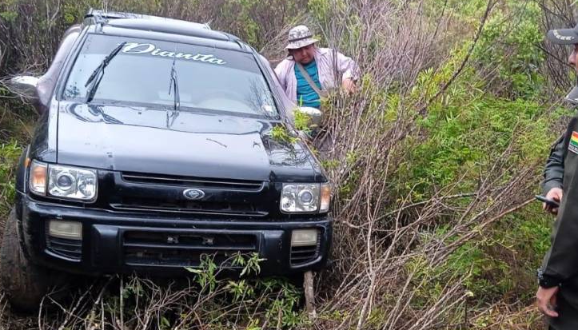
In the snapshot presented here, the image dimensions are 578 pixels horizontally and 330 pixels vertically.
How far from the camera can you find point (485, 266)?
4043 millimetres

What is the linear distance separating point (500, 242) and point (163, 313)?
2003 millimetres

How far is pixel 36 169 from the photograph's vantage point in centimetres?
327

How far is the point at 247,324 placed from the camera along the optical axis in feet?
11.5

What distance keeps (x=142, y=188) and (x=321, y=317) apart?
1131 mm

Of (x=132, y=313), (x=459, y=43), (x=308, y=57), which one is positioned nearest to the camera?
(x=132, y=313)

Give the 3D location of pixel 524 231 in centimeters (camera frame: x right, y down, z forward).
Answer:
(146, 41, 397)

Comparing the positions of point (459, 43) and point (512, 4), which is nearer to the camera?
point (459, 43)

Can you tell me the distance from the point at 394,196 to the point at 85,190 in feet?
7.09

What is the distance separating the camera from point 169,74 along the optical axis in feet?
15.0

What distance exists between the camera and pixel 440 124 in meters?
4.85

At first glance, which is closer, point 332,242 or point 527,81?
point 332,242

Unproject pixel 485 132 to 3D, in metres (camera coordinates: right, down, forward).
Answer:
(1.51, -0.25, 4.97)

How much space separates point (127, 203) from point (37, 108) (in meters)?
2.03

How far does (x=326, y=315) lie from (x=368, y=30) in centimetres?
266

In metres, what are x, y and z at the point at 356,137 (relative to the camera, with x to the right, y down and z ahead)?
(0.46, -0.18, 4.43)

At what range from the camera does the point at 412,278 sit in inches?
136

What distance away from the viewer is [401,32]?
5.13 metres

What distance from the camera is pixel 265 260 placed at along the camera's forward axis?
340cm

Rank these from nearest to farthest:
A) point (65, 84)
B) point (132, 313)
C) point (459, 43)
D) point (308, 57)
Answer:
point (132, 313) → point (65, 84) → point (459, 43) → point (308, 57)

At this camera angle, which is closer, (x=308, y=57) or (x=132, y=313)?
(x=132, y=313)

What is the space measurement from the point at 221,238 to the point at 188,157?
0.45 meters

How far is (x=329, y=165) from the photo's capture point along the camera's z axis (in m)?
4.06
